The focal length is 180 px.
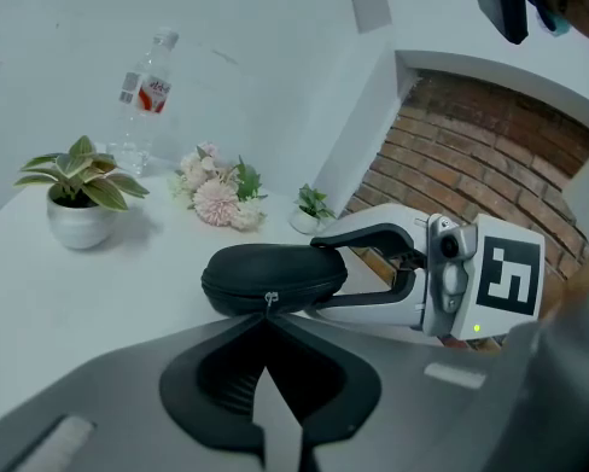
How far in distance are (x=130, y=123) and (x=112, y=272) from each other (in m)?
0.205

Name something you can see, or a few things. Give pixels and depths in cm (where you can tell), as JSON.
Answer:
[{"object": "clear bottle", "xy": [146, 92]}, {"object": "potted plant", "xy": [80, 205]}, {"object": "small green plant", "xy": [308, 211], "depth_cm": 35.9}]

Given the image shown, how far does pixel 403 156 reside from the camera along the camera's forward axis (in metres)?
0.566

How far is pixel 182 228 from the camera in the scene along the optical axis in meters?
0.186

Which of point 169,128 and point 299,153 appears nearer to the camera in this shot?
point 169,128

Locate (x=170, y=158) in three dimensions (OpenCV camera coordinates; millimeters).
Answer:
(-343, -221, 411)

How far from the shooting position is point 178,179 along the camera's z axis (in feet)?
0.819

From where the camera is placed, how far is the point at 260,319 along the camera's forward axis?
9.9 cm

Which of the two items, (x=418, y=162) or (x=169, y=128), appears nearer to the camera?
(x=169, y=128)

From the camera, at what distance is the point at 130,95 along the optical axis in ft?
0.432

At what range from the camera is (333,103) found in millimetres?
529

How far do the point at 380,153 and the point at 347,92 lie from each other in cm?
25.1

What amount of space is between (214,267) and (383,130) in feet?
2.442

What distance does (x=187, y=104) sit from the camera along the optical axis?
354 millimetres

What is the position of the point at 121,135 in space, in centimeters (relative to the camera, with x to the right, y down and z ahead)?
(-23.1, -13.9, 15.7)

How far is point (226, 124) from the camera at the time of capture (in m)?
0.446

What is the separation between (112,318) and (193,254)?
0.098 meters

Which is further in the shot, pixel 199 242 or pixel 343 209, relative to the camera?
pixel 343 209
